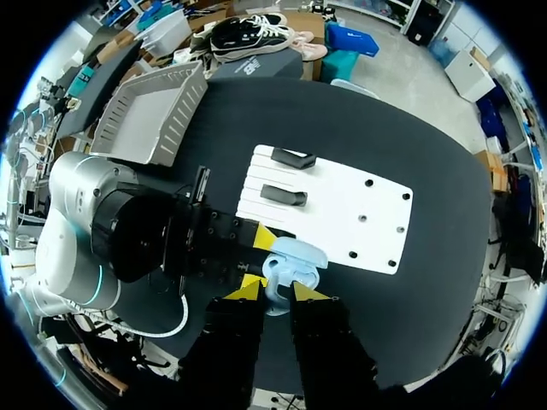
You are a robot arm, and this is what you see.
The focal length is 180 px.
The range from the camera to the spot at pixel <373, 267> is 0.266 m.
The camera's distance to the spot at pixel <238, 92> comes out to 0.315 m.
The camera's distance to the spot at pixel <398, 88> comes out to 1.017 m.
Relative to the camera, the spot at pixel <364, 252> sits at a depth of 0.269 m.
